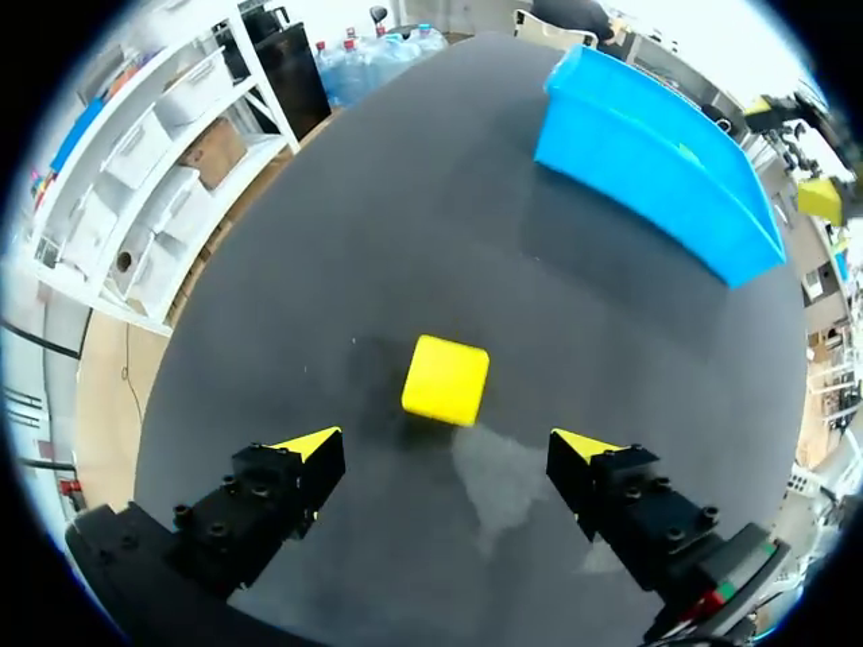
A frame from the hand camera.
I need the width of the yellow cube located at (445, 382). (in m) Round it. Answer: 0.03m
